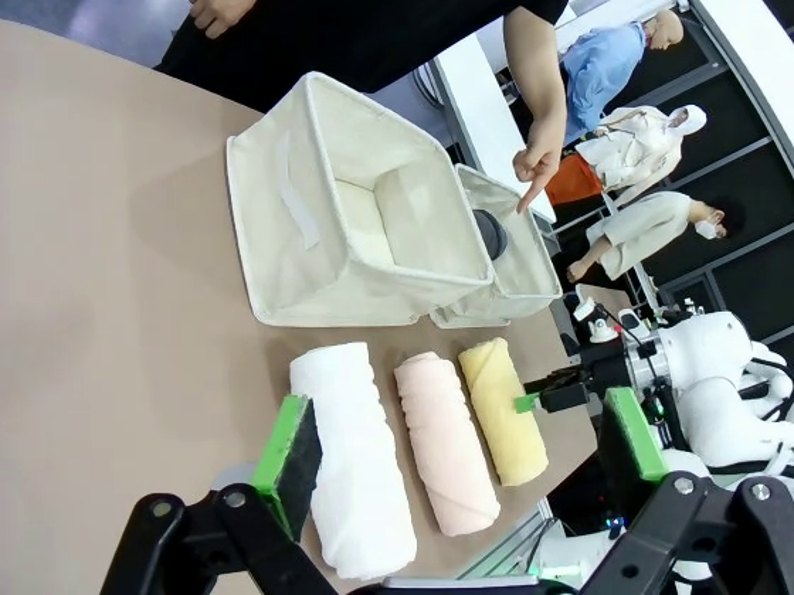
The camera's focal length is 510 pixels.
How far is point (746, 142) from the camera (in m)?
3.423
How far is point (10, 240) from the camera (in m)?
0.272
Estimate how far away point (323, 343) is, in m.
0.529
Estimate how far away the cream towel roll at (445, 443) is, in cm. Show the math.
Physical size ≈ 7.4 cm
Edges: (414, 454), (476, 434)
Size in the image = sqrt((476 - 414)^2 + (454 - 434)^2) = 65 px
Depth = focal length * physical size / size in the image = 510 * 7.4 / 65 = 58.1 cm
